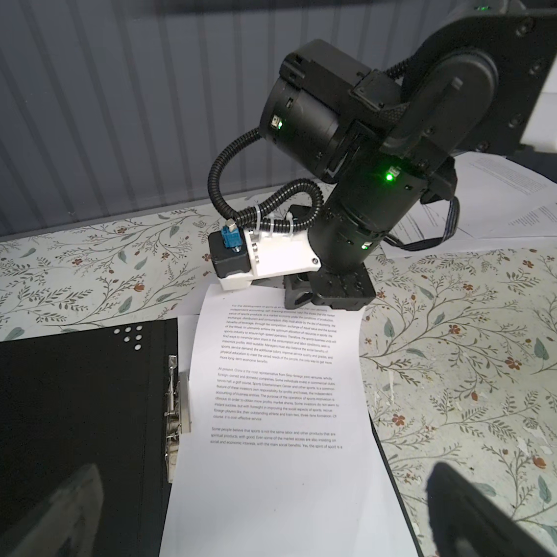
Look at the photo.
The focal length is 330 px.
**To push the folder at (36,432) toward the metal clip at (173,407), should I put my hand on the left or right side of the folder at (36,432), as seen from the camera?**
left

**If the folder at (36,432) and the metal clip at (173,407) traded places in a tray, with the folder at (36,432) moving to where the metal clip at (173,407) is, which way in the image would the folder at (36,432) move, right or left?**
right

